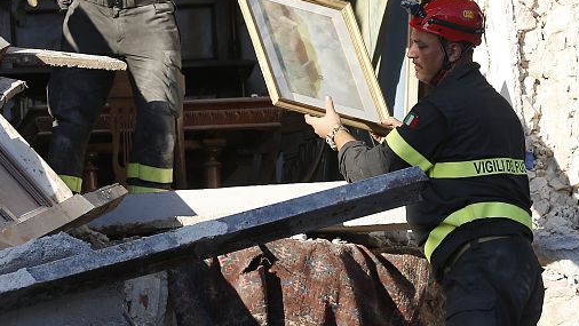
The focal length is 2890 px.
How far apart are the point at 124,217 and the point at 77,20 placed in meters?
1.25

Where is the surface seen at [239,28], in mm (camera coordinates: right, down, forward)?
(-332, -902, 19253)

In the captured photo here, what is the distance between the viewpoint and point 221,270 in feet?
37.9

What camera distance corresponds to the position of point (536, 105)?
11.9m

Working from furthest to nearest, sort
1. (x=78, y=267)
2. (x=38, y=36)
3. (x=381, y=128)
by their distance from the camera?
(x=38, y=36), (x=381, y=128), (x=78, y=267)

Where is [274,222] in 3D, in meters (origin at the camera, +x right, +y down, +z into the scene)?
(-0.04, 0.16, 7.59)

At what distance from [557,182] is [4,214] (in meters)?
2.70

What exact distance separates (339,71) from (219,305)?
4.47ft

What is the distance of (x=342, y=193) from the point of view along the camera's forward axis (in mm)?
7850

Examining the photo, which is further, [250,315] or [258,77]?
[258,77]

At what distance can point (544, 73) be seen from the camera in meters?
12.0

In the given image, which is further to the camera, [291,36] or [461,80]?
[291,36]

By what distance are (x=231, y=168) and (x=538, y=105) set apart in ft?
14.9

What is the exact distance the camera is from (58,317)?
7.19 metres

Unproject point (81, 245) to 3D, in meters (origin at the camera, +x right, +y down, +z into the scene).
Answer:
(-0.55, 0.22, 7.60)

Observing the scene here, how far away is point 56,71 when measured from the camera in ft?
40.4

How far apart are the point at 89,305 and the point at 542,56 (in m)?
5.00

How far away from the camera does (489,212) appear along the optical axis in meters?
10.2

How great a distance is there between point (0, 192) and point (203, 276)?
60.2 inches

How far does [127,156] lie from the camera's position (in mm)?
14622

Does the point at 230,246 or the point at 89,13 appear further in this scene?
the point at 89,13

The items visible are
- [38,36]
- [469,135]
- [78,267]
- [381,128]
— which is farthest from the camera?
[38,36]

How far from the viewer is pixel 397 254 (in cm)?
1212
